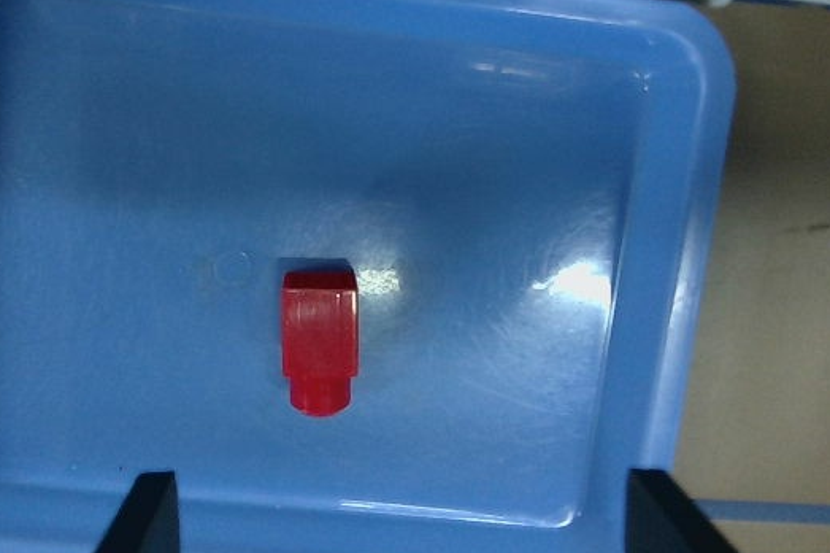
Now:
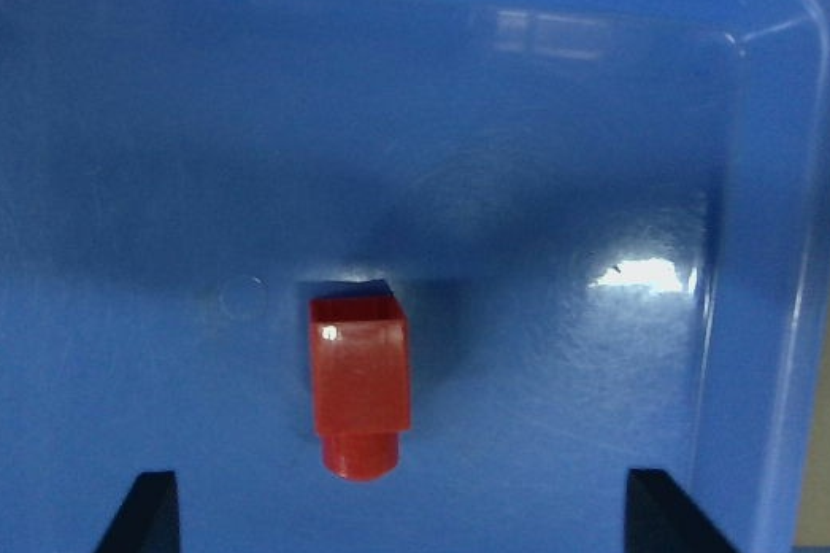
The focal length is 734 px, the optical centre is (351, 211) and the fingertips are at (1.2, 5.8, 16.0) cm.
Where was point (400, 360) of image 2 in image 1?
[351, 319]
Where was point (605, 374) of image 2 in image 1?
[526, 344]
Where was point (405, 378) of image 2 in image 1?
[355, 335]
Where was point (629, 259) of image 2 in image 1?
[548, 252]
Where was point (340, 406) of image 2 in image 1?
[303, 354]
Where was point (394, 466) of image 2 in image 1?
[346, 406]
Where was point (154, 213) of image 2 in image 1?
[165, 198]
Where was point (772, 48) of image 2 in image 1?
[666, 85]
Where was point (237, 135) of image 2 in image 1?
[235, 138]
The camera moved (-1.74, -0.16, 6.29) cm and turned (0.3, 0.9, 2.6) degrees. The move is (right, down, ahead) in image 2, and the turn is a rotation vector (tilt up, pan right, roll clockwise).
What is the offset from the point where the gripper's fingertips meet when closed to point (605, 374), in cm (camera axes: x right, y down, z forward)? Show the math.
Match in image 1: (526, 344)
Lens distortion: small
With the camera's turn undone = (526, 344) rotated by (-0.3, -0.9, -2.6) degrees = (520, 340)
Disparity in x = 520 − 605 = -85 px
Pixels from centre = 520 − 351 = 169 px
Depth = (focal length × move right − pixels from centre × move ahead) ÷ disparity = (734 × (-1.74) − 169 × 6.29) ÷ (-85) = (-1277.16 − 1063.01) ÷ (-85) = -2340.17 ÷ (-85) = 27.5 cm
Right of the camera = (x − centre x) × depth ÷ focal length = (605 − 351) × 27.5 ÷ 734 = 9.5 cm
Down from the camera = (y − centre y) × depth ÷ focal length = (374 − 211) × 27.5 ÷ 734 = 6.1 cm
Offset = (right, down, depth) − fingertips = (9.5, 6.1, 27.5) − (1.2, 5.8, 16.0) = (8.3, 0.3, 11.5) cm
Would the fingertips close on that exact spot? no
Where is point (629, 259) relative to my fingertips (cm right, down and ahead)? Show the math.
Match in image 1: (548, 252)
Lens distortion: small
With the camera's turn undone = (548, 252) rotated by (-0.3, -0.9, -2.6) degrees = (537, 247)
Disparity in x = 537 − 629 = -92 px
Pixels from centre = 537 − 351 = 186 px
Depth = (focal length × move right − pixels from centre × move ahead) ÷ disparity = (734 × (-1.74) − 186 × 6.29) ÷ (-92) = (-1277.16 − 1169.94) ÷ (-92) = -2447.1 ÷ (-92) = 26.6 cm
Right of the camera = (x − centre x) × depth ÷ focal length = (629 − 351) × 26.6 ÷ 734 = 10.1 cm
Down from the camera = (y − centre y) × depth ÷ focal length = (259 − 211) × 26.6 ÷ 734 = 1.7 cm
Offset = (right, down, depth) − fingertips = (10.1, 1.7, 26.6) − (1.2, 5.8, 16.0) = (8.9, -4.1, 10.6) cm
Would the fingertips close on that exact spot? no
